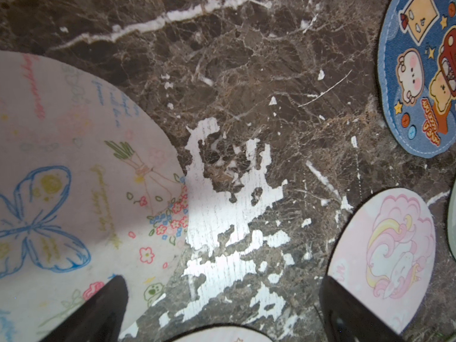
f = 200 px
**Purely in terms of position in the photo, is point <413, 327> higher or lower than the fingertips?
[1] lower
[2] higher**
1

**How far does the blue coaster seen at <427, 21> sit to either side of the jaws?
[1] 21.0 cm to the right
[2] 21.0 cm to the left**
1

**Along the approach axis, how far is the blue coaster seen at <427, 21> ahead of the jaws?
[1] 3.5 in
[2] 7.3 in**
2

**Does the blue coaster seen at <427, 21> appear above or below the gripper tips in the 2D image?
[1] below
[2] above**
2

